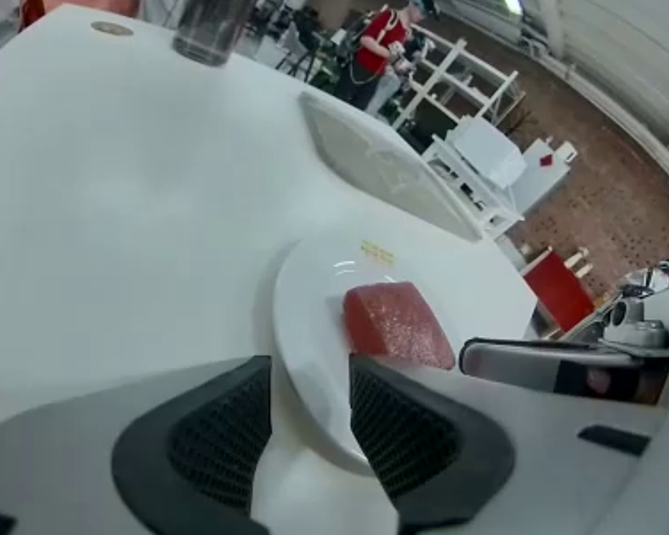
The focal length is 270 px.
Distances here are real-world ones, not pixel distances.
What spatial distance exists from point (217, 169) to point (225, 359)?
132mm

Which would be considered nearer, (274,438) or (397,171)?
(274,438)

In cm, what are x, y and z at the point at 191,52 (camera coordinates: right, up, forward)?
(-18.0, 26.6, 24.5)

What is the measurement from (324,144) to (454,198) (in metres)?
0.37

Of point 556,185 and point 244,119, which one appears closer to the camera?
point 244,119

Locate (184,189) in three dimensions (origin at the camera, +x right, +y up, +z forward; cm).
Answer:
(-9.2, 4.6, 14.5)

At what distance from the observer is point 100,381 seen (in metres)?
0.07

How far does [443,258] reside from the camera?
321 mm

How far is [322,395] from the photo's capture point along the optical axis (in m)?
0.12

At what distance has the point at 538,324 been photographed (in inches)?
116.97

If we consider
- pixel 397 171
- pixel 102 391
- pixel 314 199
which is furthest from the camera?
pixel 397 171

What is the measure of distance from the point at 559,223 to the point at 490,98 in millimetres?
1866

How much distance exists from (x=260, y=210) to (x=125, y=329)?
0.11m

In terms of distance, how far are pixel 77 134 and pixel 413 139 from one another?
401.3 centimetres

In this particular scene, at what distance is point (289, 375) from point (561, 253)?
4115 millimetres

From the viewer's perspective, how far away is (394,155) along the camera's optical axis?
478 millimetres

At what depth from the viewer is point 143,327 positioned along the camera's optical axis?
0.10m

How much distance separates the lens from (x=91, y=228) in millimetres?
97

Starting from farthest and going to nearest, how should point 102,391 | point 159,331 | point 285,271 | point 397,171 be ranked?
point 397,171 → point 285,271 → point 159,331 → point 102,391

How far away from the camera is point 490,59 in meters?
3.02

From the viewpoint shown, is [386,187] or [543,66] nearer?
[386,187]

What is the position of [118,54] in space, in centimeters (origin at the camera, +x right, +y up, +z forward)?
(-22.4, 21.3, 17.3)

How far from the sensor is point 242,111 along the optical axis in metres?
0.25
